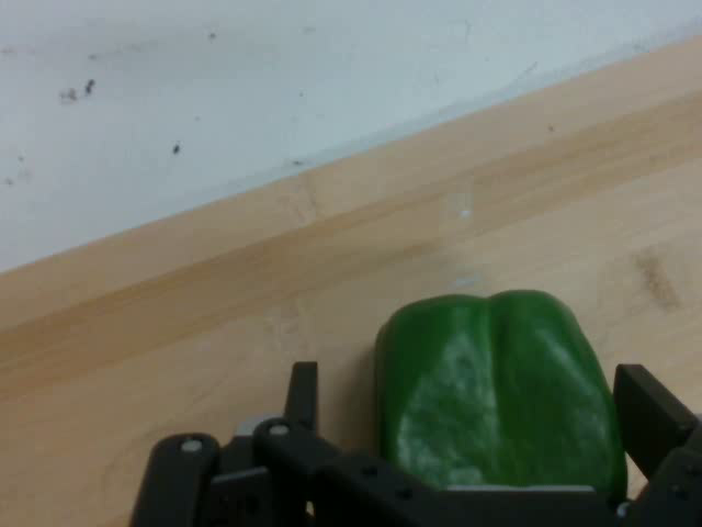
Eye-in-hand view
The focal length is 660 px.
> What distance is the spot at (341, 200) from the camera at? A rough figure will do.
25 cm.
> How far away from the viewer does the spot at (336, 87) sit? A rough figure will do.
27 cm.
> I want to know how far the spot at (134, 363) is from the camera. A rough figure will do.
23 cm.
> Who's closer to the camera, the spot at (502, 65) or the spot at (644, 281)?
The spot at (644, 281).
